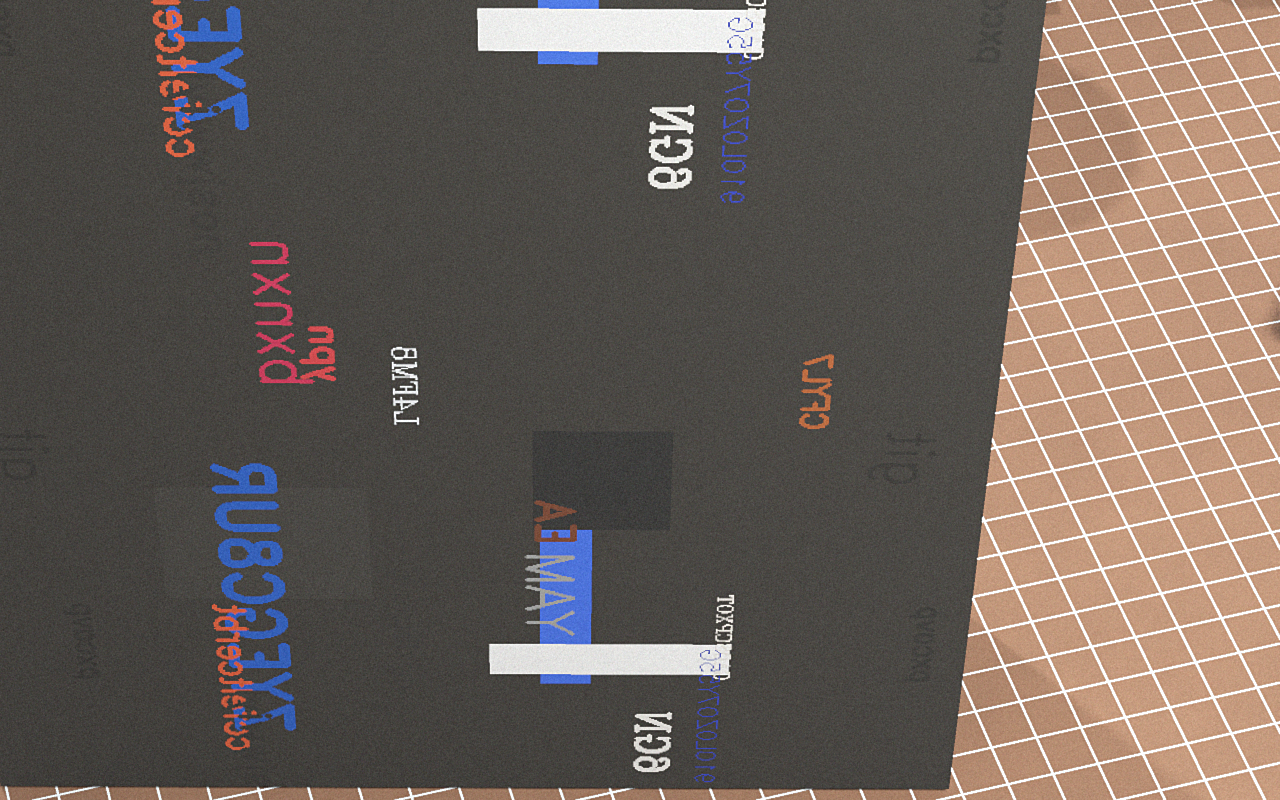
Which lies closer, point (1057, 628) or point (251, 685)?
point (251, 685)

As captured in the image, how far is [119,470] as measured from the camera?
77.2cm

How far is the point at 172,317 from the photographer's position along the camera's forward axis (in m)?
0.74

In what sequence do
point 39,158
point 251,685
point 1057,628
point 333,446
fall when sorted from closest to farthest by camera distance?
point 39,158 < point 333,446 < point 251,685 < point 1057,628

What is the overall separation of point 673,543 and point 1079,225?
0.742 ft

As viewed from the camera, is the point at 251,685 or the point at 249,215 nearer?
the point at 249,215

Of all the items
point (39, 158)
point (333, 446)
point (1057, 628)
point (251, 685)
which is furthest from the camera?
point (1057, 628)

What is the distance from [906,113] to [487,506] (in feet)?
0.44

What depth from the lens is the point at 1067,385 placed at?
0.94 meters

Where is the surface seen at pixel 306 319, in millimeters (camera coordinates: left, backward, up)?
(64, -740, 16)

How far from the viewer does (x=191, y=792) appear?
2.781 feet

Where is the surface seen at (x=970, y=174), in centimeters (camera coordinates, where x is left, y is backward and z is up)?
(-6.2, -71.4, 4.2)

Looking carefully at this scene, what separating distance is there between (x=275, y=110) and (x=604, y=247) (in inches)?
2.74

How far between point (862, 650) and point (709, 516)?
2.15 inches

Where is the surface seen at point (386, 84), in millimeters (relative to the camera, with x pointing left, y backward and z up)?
(46, -696, 57)

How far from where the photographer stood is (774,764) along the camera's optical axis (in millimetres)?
844

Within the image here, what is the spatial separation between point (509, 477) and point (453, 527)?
1.9cm

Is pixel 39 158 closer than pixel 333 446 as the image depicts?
Yes

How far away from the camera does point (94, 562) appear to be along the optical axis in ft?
2.60

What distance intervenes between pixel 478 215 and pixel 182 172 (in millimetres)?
56

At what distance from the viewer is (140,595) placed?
800 millimetres

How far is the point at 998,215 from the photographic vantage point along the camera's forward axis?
0.72m

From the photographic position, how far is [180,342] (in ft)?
2.44
